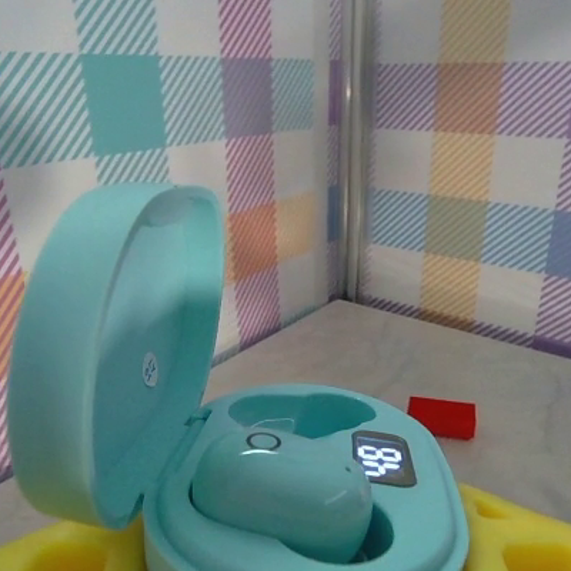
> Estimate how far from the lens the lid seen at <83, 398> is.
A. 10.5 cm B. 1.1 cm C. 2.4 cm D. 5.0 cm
D. 5.0 cm
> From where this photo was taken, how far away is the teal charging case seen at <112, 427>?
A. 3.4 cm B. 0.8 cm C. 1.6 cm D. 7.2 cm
D. 7.2 cm
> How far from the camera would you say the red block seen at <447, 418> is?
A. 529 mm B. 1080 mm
A. 529 mm
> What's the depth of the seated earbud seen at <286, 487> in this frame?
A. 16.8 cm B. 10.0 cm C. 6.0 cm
C. 6.0 cm
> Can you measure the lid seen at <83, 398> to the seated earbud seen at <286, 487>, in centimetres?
2.3 cm
